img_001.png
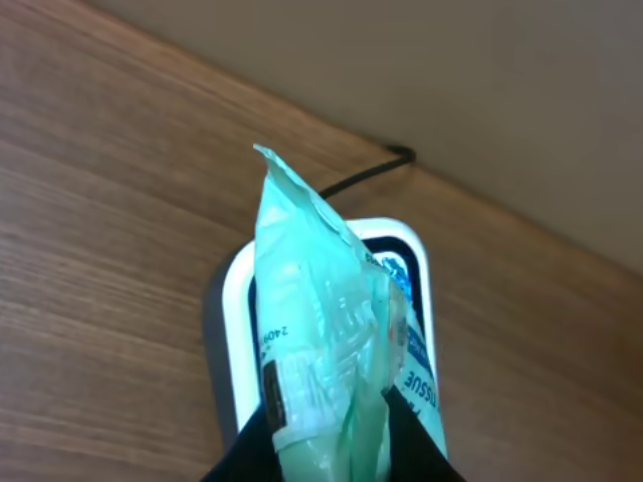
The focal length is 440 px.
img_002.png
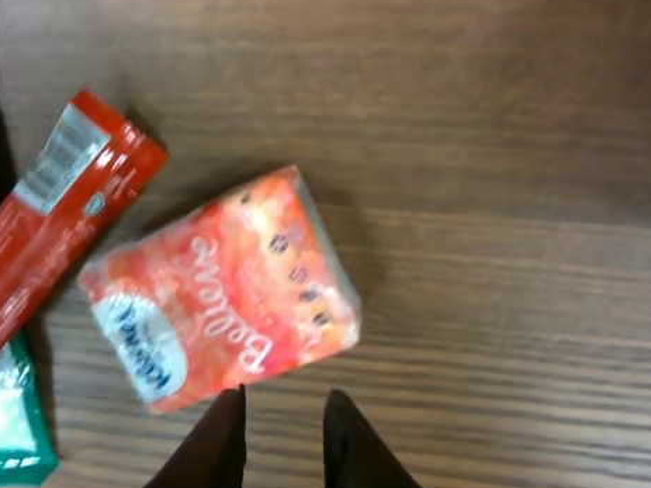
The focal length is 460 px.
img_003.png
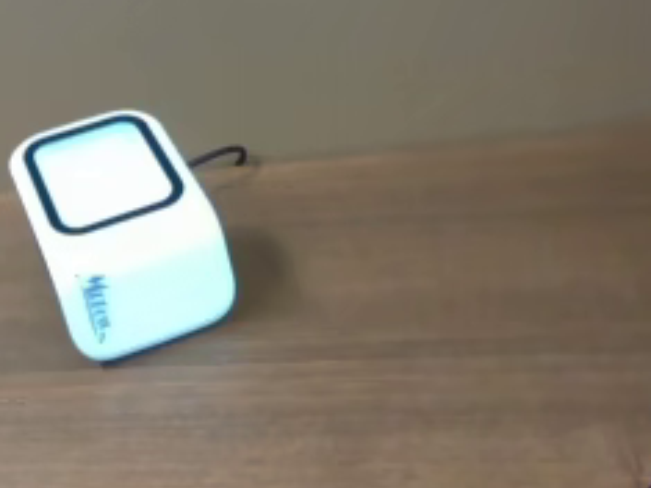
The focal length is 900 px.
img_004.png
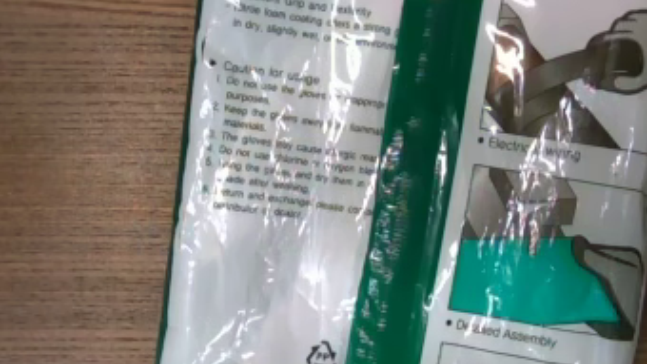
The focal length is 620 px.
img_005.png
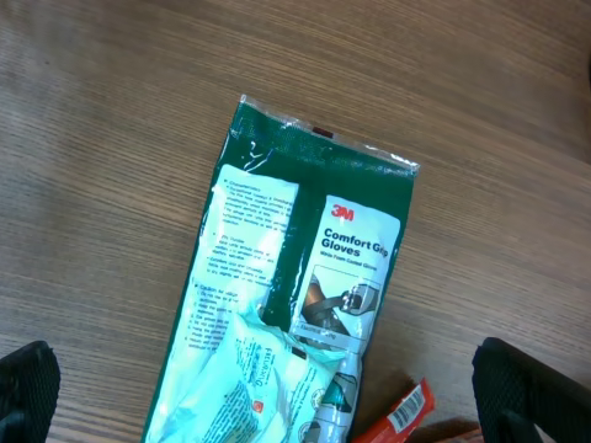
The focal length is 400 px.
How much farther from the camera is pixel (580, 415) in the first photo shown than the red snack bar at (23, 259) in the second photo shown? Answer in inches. 6.6 inches
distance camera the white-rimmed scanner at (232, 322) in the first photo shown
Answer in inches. 5.8 inches
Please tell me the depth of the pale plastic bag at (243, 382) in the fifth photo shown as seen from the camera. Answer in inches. 8.7 inches
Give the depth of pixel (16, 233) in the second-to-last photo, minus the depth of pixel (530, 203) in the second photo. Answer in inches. 1.5 inches
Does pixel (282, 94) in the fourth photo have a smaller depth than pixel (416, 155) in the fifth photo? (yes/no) yes
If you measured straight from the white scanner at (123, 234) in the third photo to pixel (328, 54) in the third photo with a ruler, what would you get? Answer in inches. 8.9 inches
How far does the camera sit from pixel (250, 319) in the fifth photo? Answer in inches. 9.5 inches
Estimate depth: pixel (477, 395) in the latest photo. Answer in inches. 3.7 inches
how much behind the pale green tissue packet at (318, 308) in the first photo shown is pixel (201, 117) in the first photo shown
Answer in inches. 6.8 inches
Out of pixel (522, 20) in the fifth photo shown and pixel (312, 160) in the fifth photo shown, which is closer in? pixel (312, 160) in the fifth photo shown
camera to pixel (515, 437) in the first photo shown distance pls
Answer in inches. 11.0 inches
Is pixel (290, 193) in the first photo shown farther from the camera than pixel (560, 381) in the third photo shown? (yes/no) no
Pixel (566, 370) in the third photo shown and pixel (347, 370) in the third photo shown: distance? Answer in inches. 3.7 inches
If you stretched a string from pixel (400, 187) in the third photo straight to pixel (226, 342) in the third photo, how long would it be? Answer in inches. 7.1 inches
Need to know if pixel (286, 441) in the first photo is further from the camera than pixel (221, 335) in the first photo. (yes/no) no
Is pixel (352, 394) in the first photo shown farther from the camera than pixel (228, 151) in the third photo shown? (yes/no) no
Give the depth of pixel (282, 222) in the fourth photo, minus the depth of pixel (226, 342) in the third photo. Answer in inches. -11.5 inches
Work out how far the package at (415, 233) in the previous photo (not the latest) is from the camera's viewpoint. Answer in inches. 6.3 inches
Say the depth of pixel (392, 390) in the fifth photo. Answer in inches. 11.2 inches
